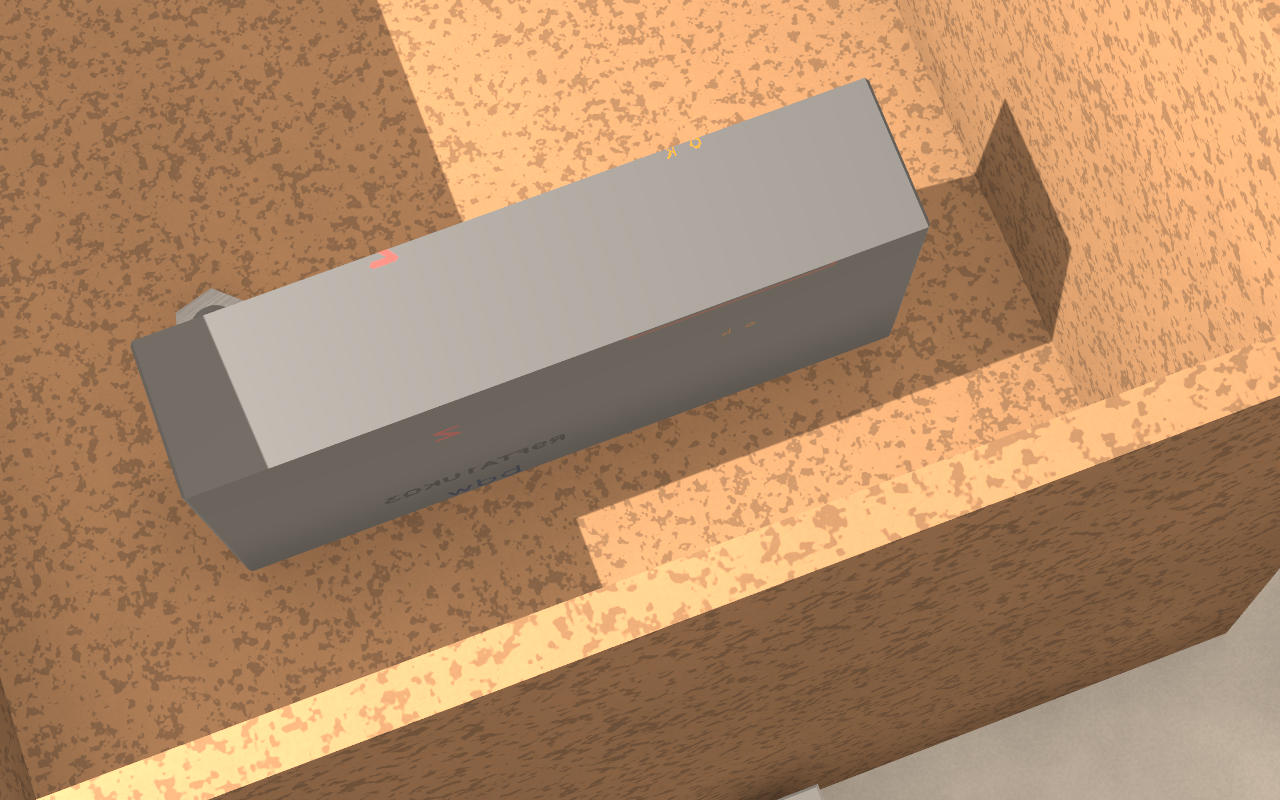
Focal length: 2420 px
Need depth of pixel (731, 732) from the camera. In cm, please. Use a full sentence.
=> Pixel (731, 732) sits 48.3 cm from the camera.
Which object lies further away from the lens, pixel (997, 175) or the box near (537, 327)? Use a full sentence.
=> From the camera's viewpoint, the farther of pixel (997, 175) and the box near (537, 327) is pixel (997, 175).
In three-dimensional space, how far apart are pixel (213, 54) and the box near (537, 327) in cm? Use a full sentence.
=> The direct distance between pixel (213, 54) and the box near (537, 327) works out to 17.7 cm.
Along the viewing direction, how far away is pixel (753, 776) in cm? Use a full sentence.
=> Looking through the camera, pixel (753, 776) is about 54.0 cm away.
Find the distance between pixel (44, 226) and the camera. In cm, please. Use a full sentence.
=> The picture puts pixel (44, 226) at a depth of 64.6 cm.
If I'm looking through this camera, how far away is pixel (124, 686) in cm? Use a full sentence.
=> The distance from the camera to pixel (124, 686) is 60.5 cm.
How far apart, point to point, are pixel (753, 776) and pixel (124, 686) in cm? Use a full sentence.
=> The distance of pixel (753, 776) from pixel (124, 686) is about 16.8 cm.
